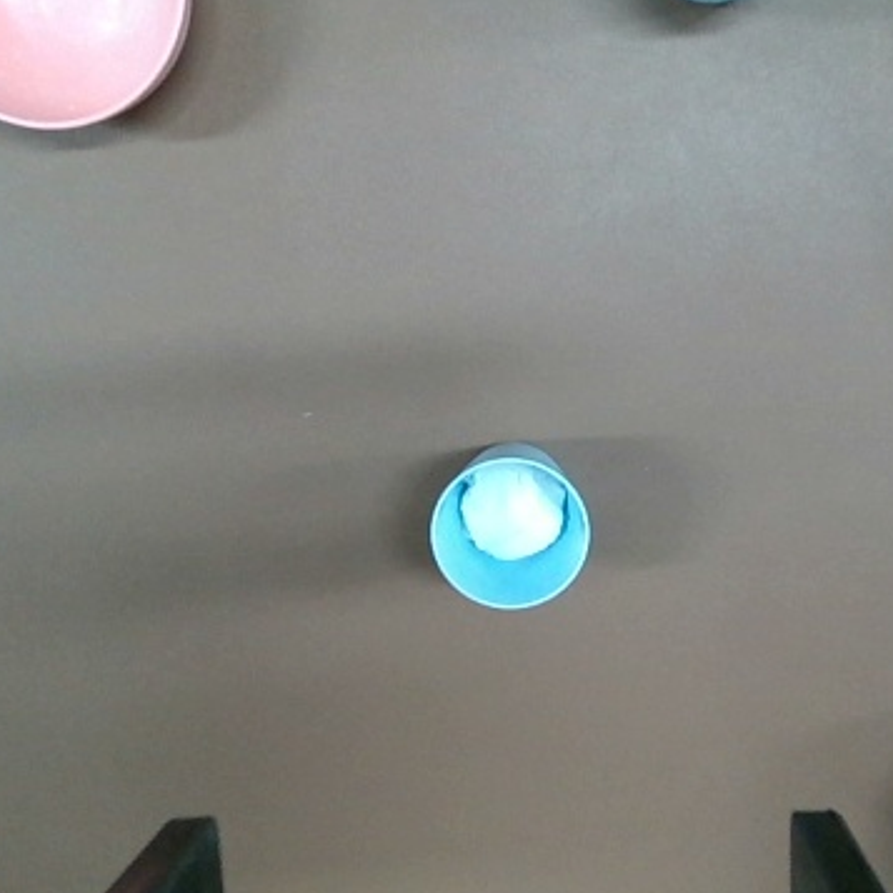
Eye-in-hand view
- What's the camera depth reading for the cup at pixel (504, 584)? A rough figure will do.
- Close to 500 mm.
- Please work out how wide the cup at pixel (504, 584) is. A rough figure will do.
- Close to 81 mm.
